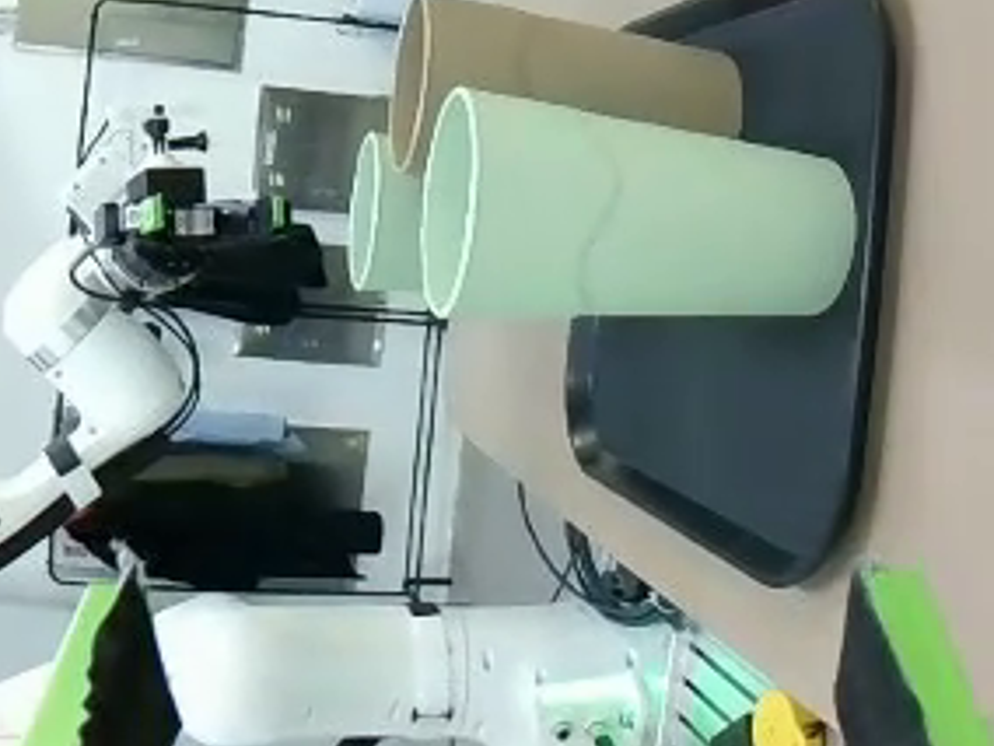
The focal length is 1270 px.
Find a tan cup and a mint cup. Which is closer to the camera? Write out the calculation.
Tan cup: pixel (456, 40), depth ≈ 54.9 cm
Mint cup: pixel (558, 211), depth ≈ 44.4 cm
Compare the depths: 44.4 < 54.9
Answer: mint cup
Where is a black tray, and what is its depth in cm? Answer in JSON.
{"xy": [729, 425], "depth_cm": 58.0}
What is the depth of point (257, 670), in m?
0.873
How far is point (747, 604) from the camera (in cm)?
53.5
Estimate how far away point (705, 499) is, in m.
0.597
